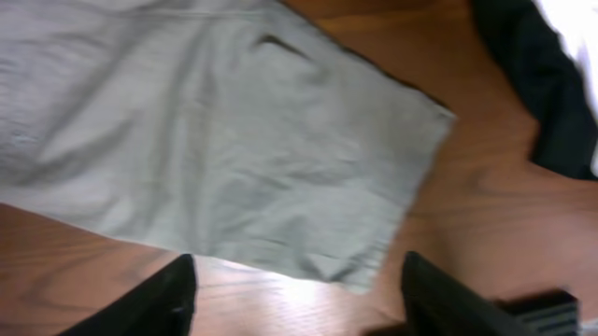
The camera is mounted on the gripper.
Seen from the gripper's frame, the fingertips reach the black garment located at (519, 38) by moving two hundred forty-eight millimetres right, sixty-two millimetres up and two hundred ninety-five millimetres forward.
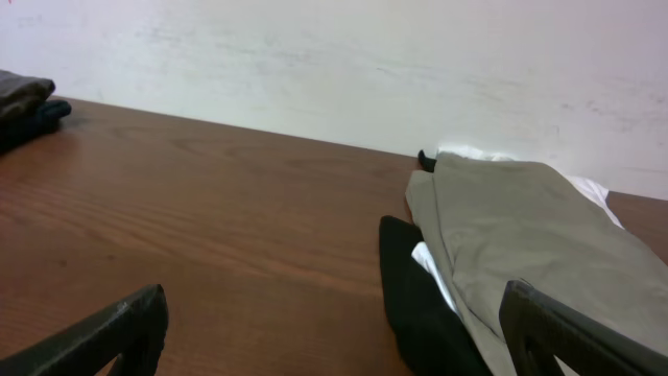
Seen from the gripper's frame, the fingertips reach the black garment located at (439, 353) by moving eighty-seven millimetres right, one hundred sixty-three millimetres down and one hundred nineteen millimetres forward.
